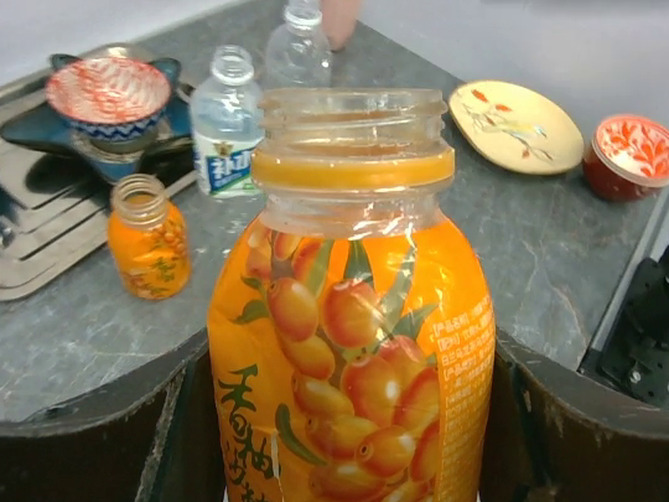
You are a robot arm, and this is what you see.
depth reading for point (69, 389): 40 centimeters
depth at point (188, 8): 76 centimeters
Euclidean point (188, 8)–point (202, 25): 5 centimeters
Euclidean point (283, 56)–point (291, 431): 43 centimeters
